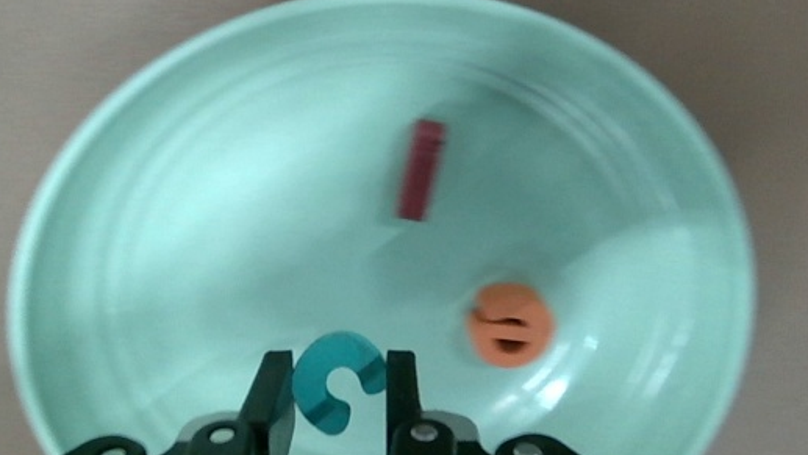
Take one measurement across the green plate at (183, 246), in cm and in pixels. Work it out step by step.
Actual span ≈ 18.6 cm
Opposite edges: (14, 257), (752, 257)
Span in the image = 752 - 14 = 738 px
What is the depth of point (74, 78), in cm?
15.9
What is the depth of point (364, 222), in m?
0.172
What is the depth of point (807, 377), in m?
0.202
